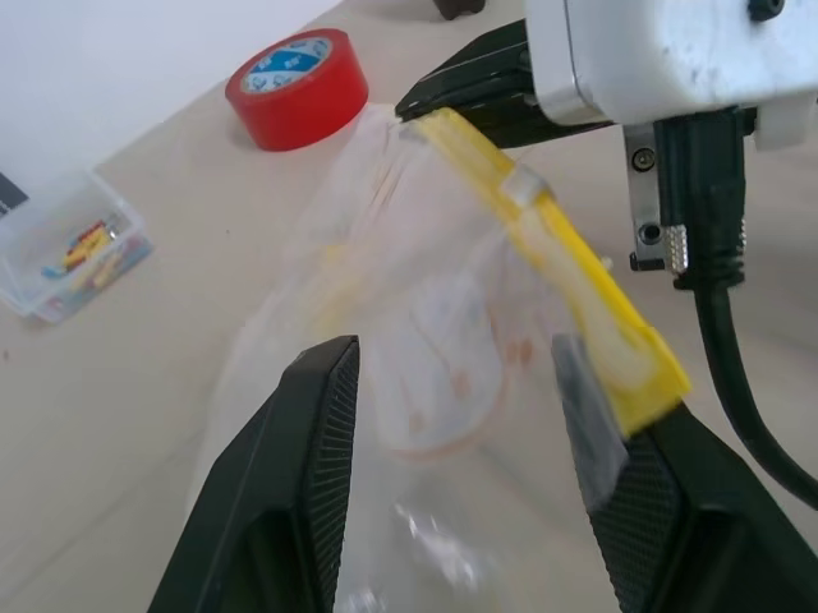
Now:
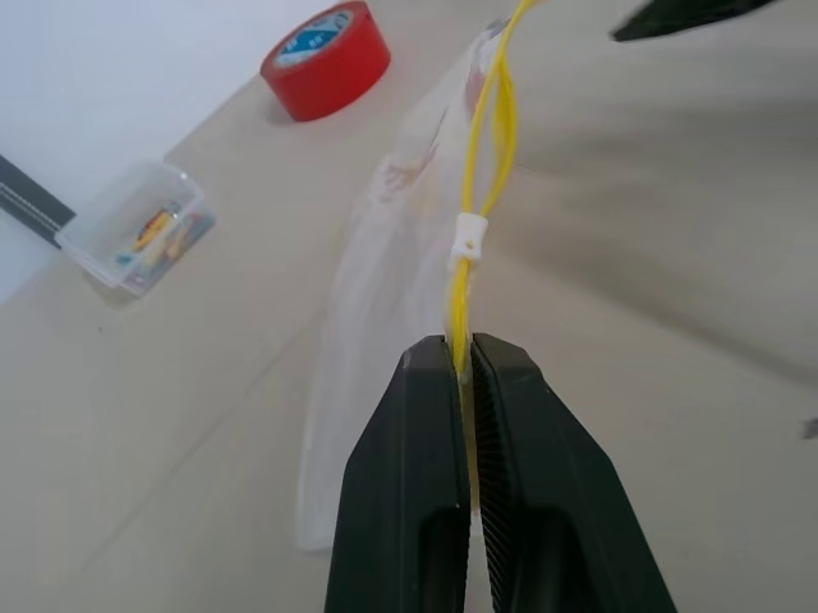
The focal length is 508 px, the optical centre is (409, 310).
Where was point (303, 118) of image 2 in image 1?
[269, 147]
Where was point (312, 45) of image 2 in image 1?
[287, 66]
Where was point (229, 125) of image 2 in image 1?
[191, 132]
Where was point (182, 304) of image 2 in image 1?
[99, 346]
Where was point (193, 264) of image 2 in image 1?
[120, 299]
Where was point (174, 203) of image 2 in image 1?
[113, 217]
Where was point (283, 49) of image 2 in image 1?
[254, 67]
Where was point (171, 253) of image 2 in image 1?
[98, 281]
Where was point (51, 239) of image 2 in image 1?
out of view
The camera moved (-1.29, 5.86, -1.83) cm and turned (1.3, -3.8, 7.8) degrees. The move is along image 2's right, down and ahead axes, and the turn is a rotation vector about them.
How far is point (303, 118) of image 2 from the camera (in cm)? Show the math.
Match in image 1: (269, 147)
Lens distortion: small
Without the rotation = (269, 147) rotated by (-1.3, 3.8, -7.8) degrees = (286, 180)
Parallax in y = 180 - 118 = 62 px
Pixels from centre = 180 - 310 = -130 px
Depth = (focal length * move down - pixels from centre * move ahead) / parallax = (508 * 5.86 - (-130) * (-1.83)) / 62 = (2976.88 - 237.9) / 62 = 2738.98 / 62 = 44.2 cm
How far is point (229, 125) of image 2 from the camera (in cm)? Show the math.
Match in image 1: (191, 132)
Lens distortion: small
Without the rotation = (191, 132) rotated by (-1.3, 3.8, -7.8) degrees = (211, 177)
Parallax in y = 177 - 125 = 52 px
Pixels from centre = 177 - 310 = -133 px
Depth = (focal length * move down - pixels from centre * move ahead) / parallax = (508 * 5.86 - (-133) * (-1.83)) / 52 = (2976.88 - 243.39) / 52 = 2733.49 / 52 = 52.6 cm
